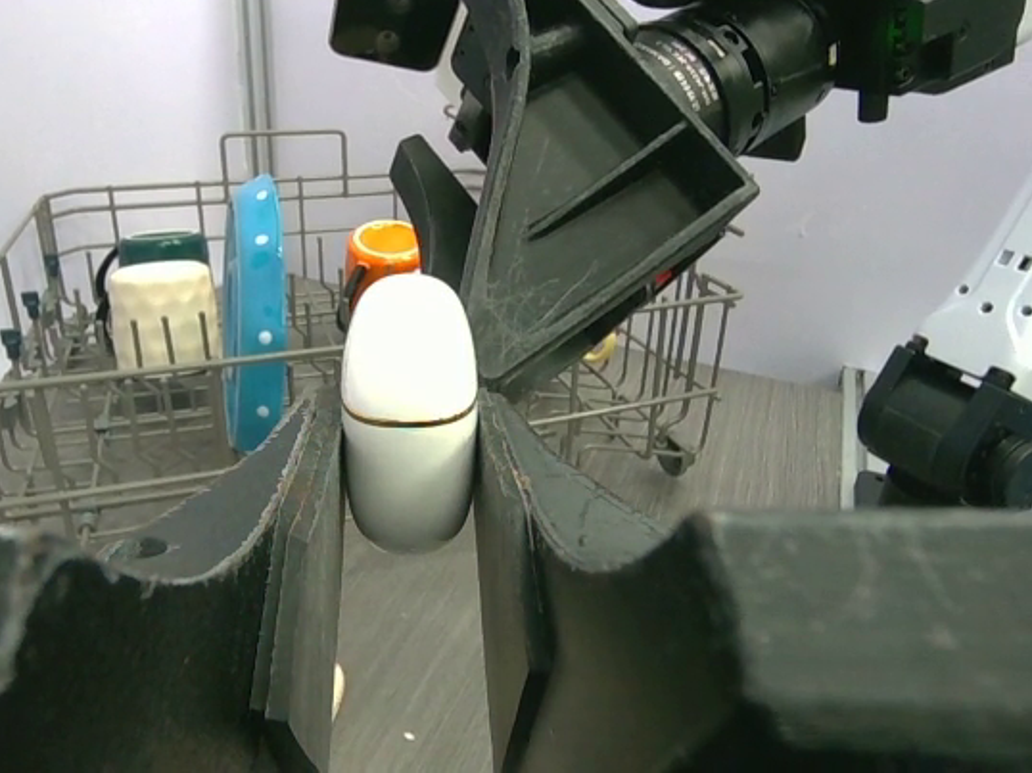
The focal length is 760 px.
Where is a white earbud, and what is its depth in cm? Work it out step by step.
Location: (411, 359)
Edge pixels: (409, 275), (409, 551)
Span in pixels = 551 − 275 = 276 px
Physical span ≈ 4.7 cm
Distance = focal length × physical span / span in pixels = 760 × 4.7 / 276 = 12.9 cm
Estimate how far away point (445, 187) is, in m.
0.260
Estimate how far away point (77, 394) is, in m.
0.671
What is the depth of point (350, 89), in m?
0.906
